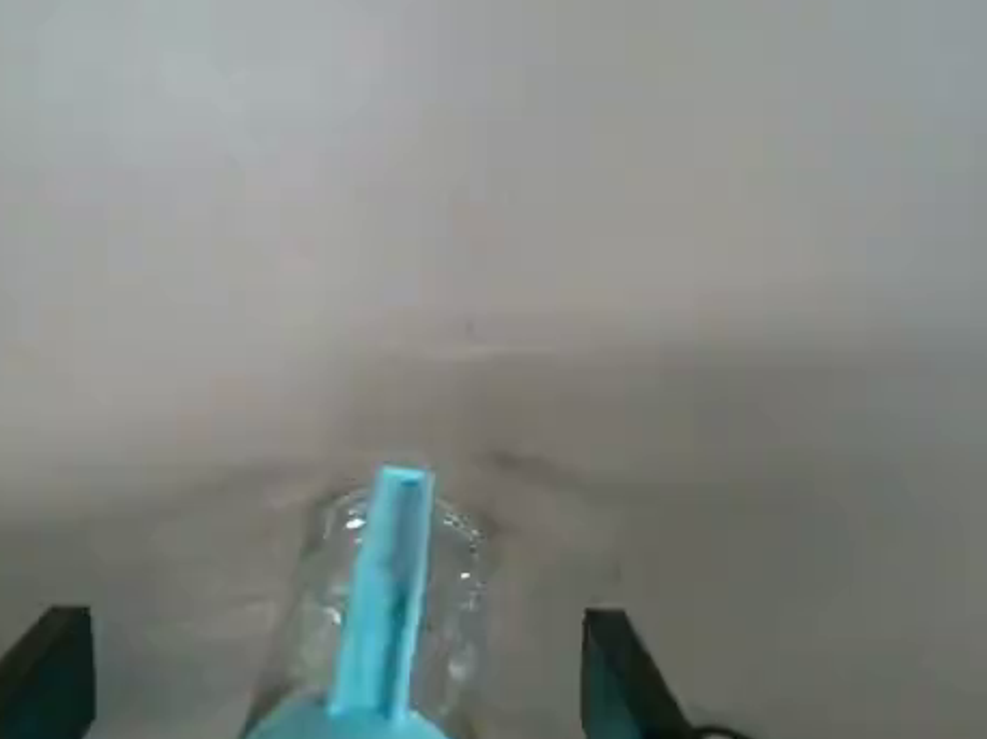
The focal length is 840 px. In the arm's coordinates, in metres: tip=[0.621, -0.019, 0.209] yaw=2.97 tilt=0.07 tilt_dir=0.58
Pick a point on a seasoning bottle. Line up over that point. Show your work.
Seasoning bottle: pixel (367, 684)
Going straight down, the gripper lands at: (401, 384)
Gap right in the picture ≈ -0.001 m
Gap up in the picture ≈ -0.047 m
Picture right, in the arm's axes = (cos(yaw), sin(yaw)) = (cos(2.97), sin(2.97)) = (-0.985, 0.171)
Picture up, in the arm's axes = (-sin(yaw), cos(yaw)) = (-0.171, -0.985)
Move = gap right × picture right + gap up × picture up = -0.001 × (-0.985, 0.171) + (-0.047) × (-0.171, -0.985) = (0.009, 0.046) m
Goal = tip + move = (0.621, -0.019) + (0.009, 0.046) = (0.630, 0.027) m
Length of the move = √(0.009² + 0.046²) = 0.047 m
Lined up before the move (within 0.02 m)? 0.047 ≥ 0.02, so no
